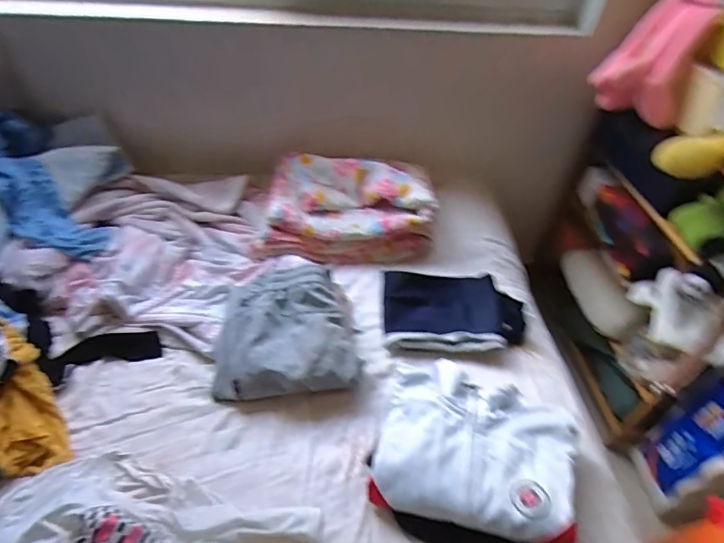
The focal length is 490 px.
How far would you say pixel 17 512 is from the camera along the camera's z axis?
2.552 feet

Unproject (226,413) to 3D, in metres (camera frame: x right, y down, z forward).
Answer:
(-0.263, 0.275, 0.940)

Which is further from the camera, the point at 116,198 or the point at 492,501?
the point at 116,198

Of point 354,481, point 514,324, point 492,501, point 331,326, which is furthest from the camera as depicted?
point 514,324

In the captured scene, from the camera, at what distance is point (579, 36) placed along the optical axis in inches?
50.67

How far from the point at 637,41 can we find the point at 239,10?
38.44 inches

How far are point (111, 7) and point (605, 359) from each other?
1634mm

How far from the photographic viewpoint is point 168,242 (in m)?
1.21

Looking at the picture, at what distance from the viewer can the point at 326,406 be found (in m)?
0.96

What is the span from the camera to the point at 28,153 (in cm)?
123.1

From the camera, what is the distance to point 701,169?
1.00 m

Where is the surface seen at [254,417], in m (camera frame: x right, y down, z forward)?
(-0.205, 0.280, 0.931)

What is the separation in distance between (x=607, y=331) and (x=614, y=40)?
801 millimetres

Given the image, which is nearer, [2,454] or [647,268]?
[2,454]

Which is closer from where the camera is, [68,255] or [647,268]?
[68,255]

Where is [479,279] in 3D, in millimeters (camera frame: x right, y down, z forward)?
(281, 18, 1164)

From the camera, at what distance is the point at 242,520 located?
0.76m

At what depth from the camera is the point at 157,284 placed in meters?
1.14

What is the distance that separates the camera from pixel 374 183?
1268 mm

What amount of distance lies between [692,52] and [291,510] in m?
1.22

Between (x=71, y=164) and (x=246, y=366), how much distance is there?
0.80 m

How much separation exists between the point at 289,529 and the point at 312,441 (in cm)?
16.9

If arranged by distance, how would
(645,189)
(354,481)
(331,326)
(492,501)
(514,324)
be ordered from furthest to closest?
(645,189)
(514,324)
(331,326)
(354,481)
(492,501)
